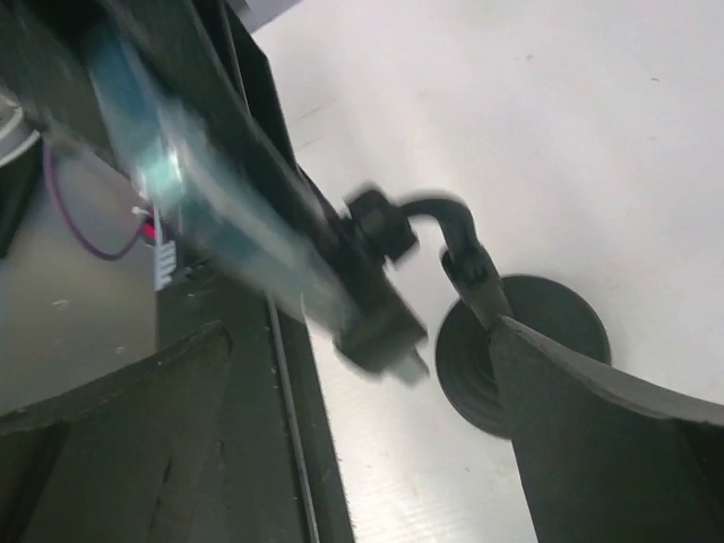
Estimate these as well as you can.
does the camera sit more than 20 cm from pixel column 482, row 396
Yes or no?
yes
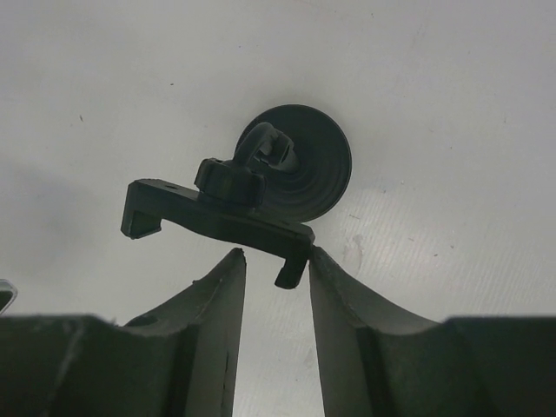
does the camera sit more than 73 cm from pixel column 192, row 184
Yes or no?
no
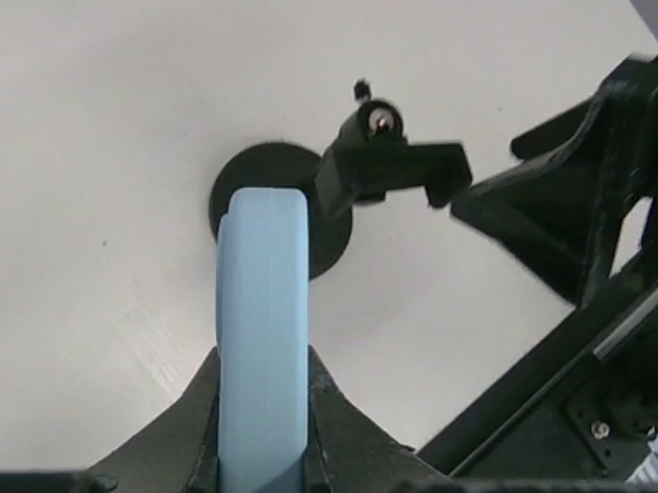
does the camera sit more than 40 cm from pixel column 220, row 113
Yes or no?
yes
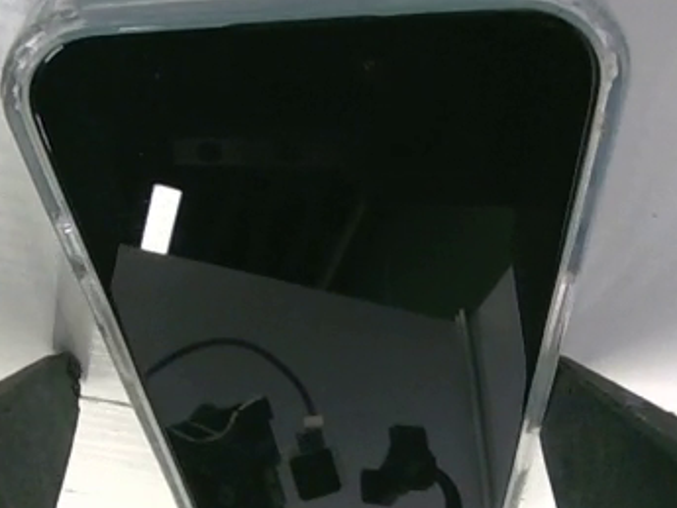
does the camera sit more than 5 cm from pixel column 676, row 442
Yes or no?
yes
